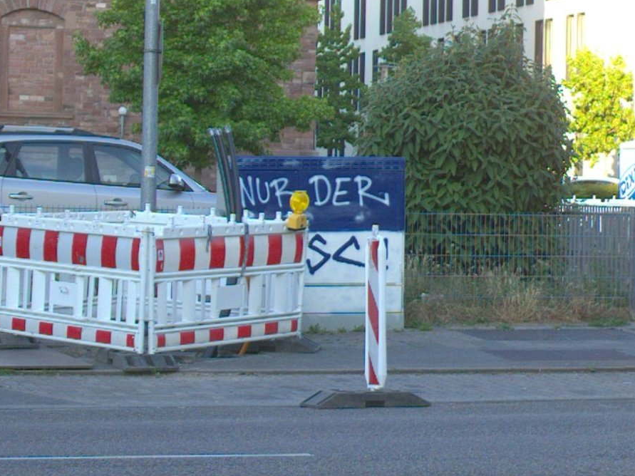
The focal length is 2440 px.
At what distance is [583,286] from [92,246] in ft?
22.3

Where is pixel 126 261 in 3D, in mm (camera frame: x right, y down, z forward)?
(-1515, 182, 19420)

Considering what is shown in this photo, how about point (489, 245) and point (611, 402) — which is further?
point (489, 245)

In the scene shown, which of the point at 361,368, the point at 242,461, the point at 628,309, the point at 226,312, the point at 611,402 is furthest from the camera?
the point at 628,309

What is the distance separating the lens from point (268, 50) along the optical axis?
50.9 m

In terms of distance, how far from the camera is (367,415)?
641 inches

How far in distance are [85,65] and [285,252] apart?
39.8m

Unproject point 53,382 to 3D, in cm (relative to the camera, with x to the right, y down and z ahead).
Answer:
(-195, 106, 1818)

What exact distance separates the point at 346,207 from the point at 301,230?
2.35 metres

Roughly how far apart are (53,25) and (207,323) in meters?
40.7

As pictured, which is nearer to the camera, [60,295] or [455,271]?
[60,295]

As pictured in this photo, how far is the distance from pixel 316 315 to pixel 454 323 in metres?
2.85

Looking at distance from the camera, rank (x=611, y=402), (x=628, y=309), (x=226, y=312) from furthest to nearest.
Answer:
(x=628, y=309)
(x=226, y=312)
(x=611, y=402)

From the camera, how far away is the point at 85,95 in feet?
195

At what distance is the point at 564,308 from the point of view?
23.9 meters

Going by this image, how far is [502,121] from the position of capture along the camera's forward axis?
2513 centimetres

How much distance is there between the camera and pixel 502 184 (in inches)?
999

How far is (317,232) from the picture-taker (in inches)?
809

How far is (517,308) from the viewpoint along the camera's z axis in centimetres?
2379

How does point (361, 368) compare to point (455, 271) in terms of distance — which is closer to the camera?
point (361, 368)

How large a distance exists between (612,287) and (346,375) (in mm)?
5838

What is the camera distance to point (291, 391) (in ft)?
59.3

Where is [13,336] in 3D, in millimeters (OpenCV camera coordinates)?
(-2505, 806, 20260)
